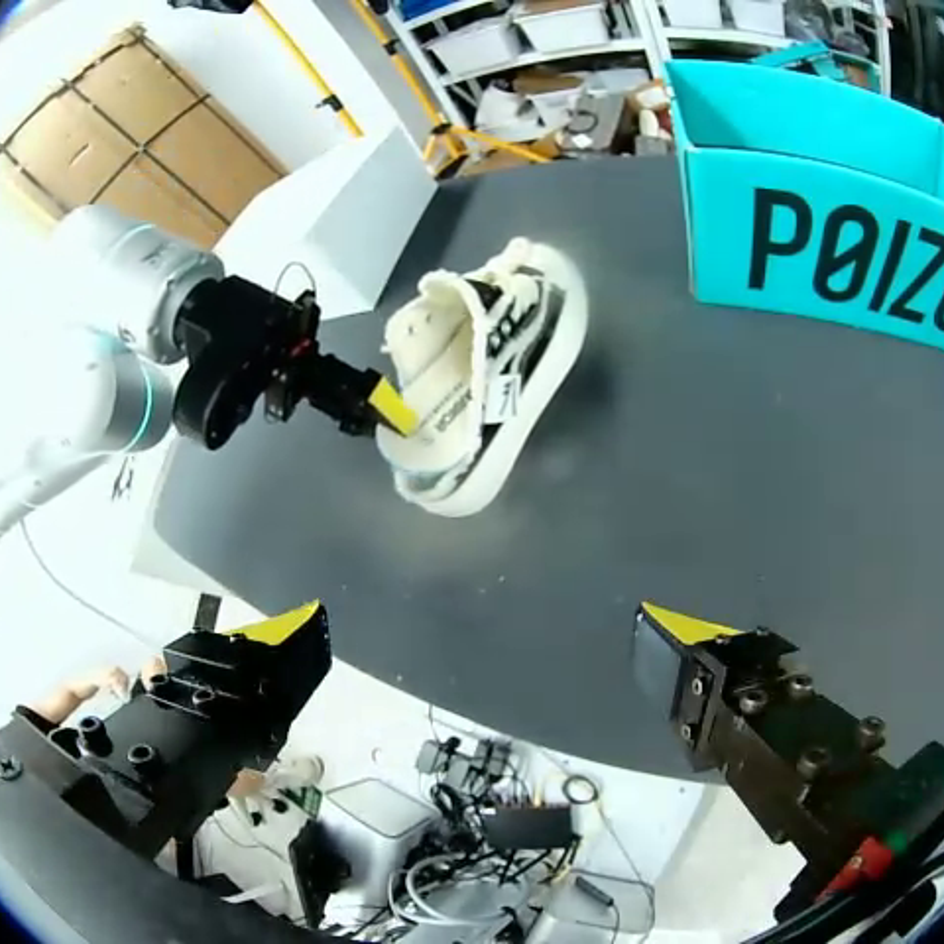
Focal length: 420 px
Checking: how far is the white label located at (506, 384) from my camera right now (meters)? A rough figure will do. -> 0.29 m
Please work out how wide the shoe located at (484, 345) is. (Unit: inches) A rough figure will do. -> 5 in
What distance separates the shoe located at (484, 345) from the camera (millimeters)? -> 260 mm
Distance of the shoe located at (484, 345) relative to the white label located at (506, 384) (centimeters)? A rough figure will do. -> 4 cm
